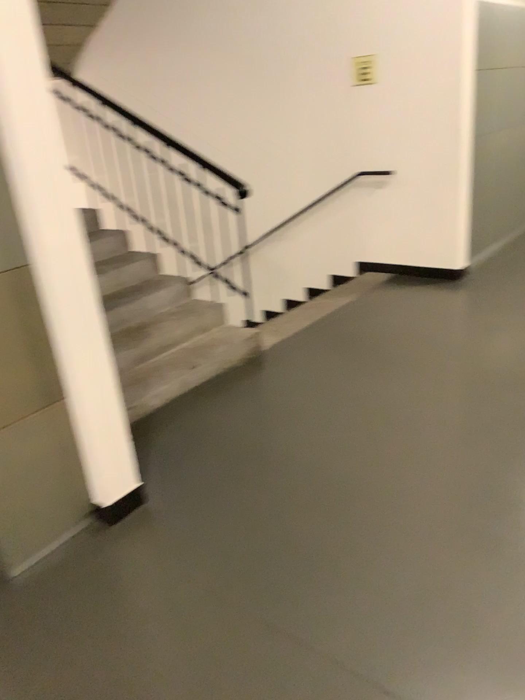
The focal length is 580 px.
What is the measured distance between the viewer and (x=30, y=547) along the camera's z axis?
2.13 metres

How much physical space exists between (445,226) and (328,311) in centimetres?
130

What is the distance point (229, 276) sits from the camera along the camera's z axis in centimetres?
400

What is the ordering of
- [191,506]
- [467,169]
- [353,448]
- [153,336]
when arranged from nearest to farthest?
[191,506]
[353,448]
[153,336]
[467,169]

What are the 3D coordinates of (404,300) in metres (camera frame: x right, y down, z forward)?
(1.12, -0.32, 4.51)

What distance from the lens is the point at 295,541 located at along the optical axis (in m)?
2.14

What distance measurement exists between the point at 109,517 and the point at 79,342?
0.74 m

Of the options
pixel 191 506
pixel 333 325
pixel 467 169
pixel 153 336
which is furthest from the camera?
pixel 467 169

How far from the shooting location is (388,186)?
16.3ft

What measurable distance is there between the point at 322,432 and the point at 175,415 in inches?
32.3

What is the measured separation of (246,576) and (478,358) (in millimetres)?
2084

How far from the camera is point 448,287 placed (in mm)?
4738

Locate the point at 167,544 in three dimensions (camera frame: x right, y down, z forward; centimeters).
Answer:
(-36, 76, 219)

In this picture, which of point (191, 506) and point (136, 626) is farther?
point (191, 506)

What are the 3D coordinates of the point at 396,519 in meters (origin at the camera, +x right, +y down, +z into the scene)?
(0.51, 0.67, 2.19)

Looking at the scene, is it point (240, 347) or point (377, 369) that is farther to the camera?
point (240, 347)

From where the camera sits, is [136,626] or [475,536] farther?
[475,536]

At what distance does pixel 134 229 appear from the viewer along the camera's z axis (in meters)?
4.30

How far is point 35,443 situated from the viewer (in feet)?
6.78

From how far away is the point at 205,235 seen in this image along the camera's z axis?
404 cm

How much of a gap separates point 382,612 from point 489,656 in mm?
316

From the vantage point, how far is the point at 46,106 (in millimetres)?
1800

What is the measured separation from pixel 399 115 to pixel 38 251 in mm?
3684
